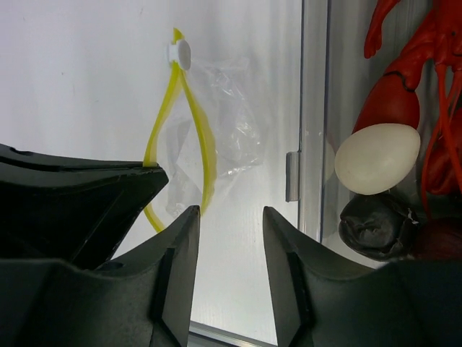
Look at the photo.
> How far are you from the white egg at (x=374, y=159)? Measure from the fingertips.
11.3 centimeters.
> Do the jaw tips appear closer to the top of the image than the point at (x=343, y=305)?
Yes.
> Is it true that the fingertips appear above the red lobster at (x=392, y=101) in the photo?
No.
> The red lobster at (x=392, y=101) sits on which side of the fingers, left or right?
Right.
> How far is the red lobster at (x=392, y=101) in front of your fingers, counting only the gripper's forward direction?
9.4 centimeters.
